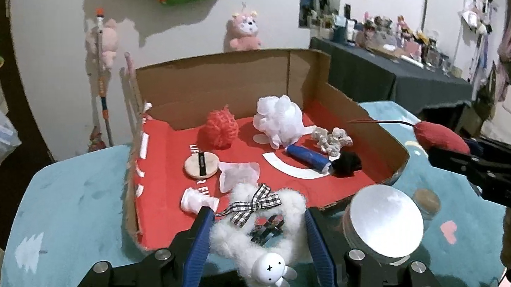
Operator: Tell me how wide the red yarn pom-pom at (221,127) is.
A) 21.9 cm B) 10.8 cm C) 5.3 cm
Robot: C)
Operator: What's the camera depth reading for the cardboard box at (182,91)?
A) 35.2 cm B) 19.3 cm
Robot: A)
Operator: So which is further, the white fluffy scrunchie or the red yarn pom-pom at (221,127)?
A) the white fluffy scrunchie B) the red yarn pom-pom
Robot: B)
